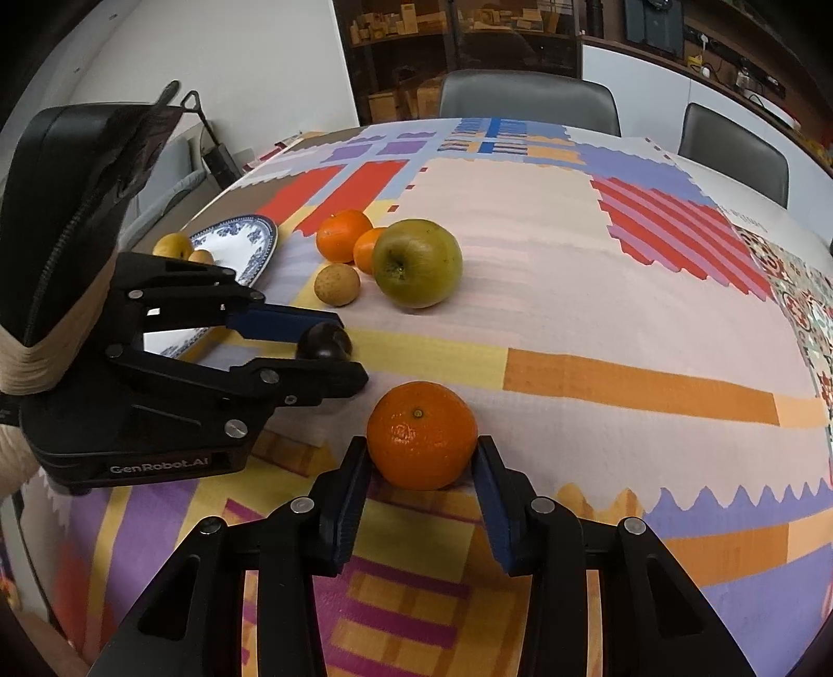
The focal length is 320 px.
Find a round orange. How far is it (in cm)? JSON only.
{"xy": [420, 428], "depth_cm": 9.7}
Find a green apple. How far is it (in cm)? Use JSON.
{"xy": [417, 259], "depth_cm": 15.1}
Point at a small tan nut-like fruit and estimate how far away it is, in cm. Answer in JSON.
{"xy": [337, 283], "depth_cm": 17.6}
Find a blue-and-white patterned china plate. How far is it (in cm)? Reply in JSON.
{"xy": [241, 243], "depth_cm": 26.0}
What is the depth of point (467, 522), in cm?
11.4
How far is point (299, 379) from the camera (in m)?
0.117
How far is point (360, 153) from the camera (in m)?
0.394
